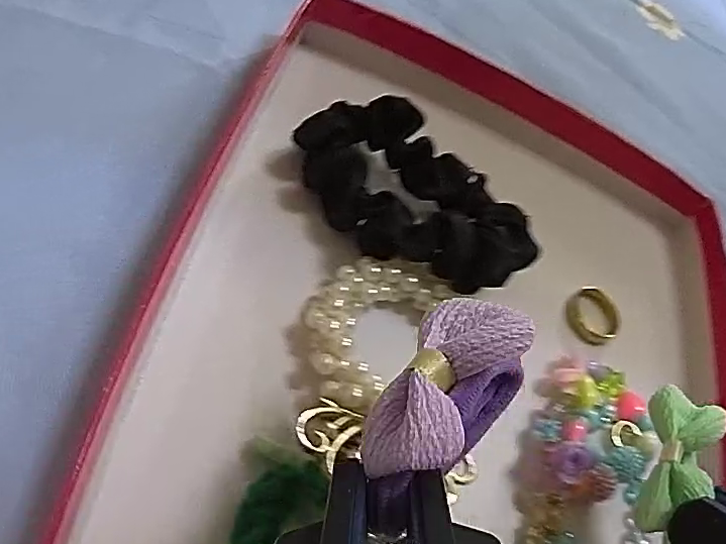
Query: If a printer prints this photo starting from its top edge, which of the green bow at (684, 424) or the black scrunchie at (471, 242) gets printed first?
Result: the black scrunchie
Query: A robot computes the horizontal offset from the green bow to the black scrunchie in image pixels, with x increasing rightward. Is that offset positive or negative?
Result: negative
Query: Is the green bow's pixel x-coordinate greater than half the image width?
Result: yes
